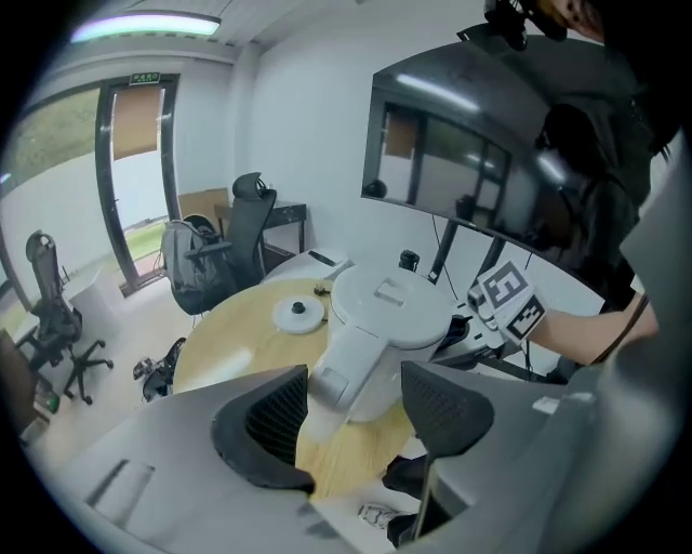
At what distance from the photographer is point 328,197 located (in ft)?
4.00

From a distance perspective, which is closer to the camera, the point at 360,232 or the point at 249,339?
the point at 249,339

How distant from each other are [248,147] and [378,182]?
5.836 feet

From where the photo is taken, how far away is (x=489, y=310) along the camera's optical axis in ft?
0.59

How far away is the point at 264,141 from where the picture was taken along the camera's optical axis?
4.129 feet

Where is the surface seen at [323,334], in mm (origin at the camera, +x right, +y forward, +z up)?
(-66, 396, -144)

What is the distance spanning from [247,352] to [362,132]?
51.76 inches

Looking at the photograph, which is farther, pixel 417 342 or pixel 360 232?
pixel 360 232

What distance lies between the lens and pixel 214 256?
0.64m

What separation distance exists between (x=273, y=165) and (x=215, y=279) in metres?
1.28

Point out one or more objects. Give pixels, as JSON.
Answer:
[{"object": "handle", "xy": [346, 373]}]

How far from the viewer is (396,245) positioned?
3.645 ft

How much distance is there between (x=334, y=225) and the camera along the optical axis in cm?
130.2

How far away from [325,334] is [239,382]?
1.145 ft

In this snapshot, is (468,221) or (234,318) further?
(468,221)

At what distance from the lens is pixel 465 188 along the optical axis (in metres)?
0.43

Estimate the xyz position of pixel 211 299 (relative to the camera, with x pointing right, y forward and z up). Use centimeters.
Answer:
(-73.9, 71.3, -11.2)

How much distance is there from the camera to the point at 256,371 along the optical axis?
0.28 meters
